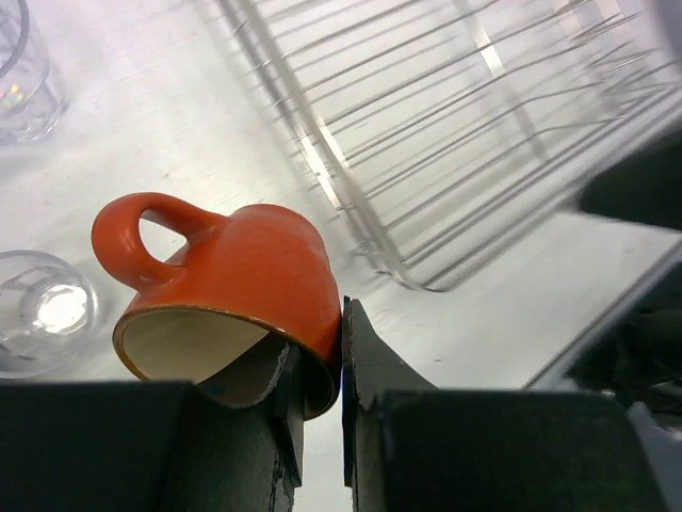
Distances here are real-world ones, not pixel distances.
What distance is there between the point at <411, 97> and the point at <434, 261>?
About 0.149 m
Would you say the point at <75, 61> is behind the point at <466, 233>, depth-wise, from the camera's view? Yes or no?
No
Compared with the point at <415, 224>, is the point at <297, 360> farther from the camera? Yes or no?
No
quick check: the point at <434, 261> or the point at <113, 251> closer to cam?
The point at <113, 251>
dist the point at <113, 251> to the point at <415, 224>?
About 0.289 m
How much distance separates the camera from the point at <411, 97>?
About 0.373 m
